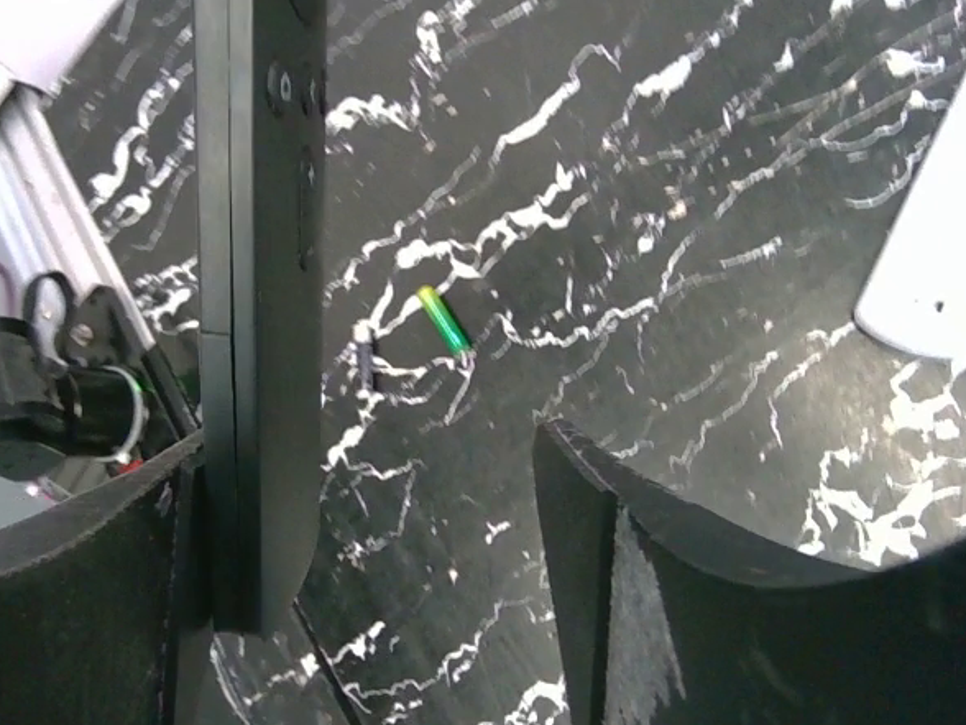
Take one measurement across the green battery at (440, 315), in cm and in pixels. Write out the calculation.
Actual size ≈ 4.4 cm
Edges: (422, 286), (463, 352)
Size in pixels = √((463 - 422)² + (352 - 286)²) = 78 px
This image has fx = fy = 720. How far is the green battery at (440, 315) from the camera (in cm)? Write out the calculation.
Depth = focal length × actual size / size in pixels = 720 × 4.4 / 78 = 40.6 cm
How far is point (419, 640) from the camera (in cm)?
38.4
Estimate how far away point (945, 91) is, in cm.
30.0
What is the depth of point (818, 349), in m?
0.312
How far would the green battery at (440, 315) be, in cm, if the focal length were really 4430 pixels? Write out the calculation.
Depth = focal length × actual size / size in pixels = 4430 × 4.4 / 78 = 249.9 cm
